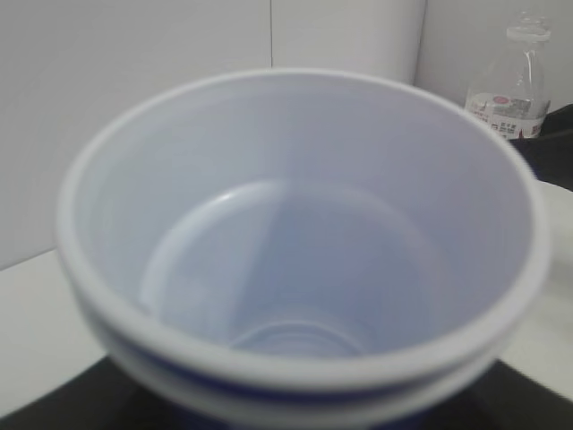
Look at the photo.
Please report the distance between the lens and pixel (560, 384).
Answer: roughly 29.8cm
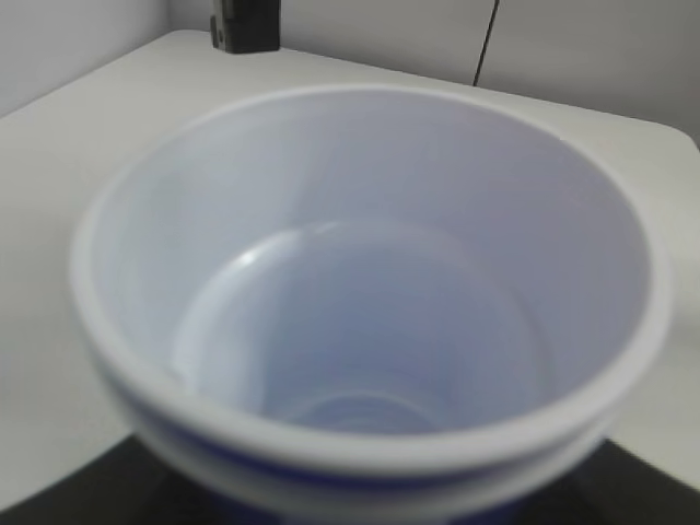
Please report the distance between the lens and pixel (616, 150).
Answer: roughly 48.9cm
